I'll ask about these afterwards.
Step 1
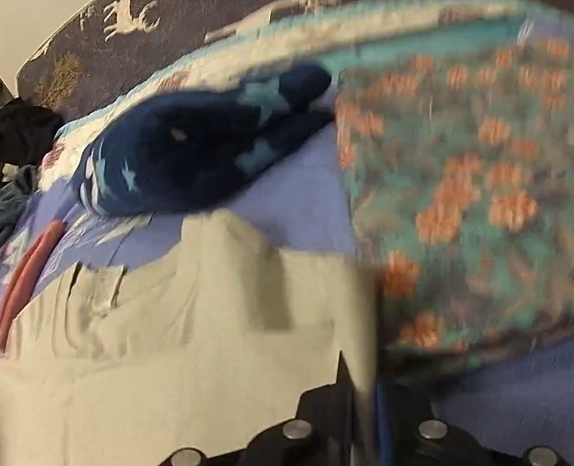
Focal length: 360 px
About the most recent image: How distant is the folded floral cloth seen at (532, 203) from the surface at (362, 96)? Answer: 16.3 centimetres
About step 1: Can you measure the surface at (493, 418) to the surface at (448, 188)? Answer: 10.4 centimetres
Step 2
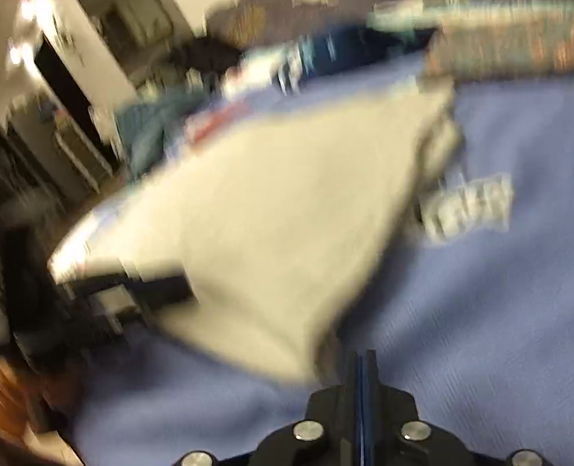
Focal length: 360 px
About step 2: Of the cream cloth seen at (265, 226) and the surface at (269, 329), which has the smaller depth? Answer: the surface at (269, 329)
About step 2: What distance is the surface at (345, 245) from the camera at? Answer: 20.6 centimetres
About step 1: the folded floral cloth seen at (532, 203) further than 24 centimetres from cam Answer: no
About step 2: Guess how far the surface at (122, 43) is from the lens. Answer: 342.2 centimetres
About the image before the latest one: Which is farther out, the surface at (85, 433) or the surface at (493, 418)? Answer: the surface at (85, 433)
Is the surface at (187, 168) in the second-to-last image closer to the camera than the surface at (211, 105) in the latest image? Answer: yes
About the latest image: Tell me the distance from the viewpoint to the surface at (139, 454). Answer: 17.9 centimetres
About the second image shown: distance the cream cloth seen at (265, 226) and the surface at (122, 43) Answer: 432.0 centimetres
